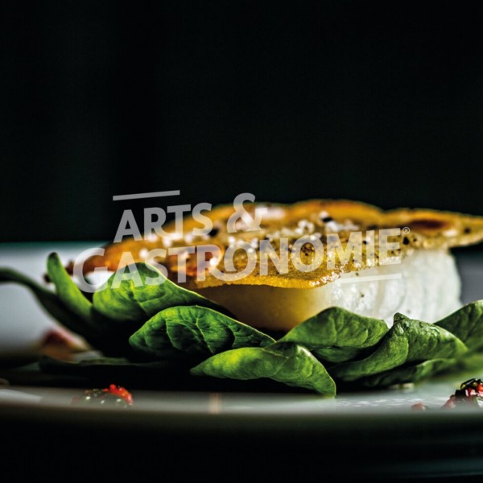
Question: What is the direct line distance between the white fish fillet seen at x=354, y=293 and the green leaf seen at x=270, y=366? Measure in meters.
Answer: It comes to 0.047 meters.

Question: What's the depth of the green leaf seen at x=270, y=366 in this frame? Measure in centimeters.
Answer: Roughly 27.4 centimeters.

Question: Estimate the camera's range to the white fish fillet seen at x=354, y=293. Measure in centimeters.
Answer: Close to 30.9 centimeters.

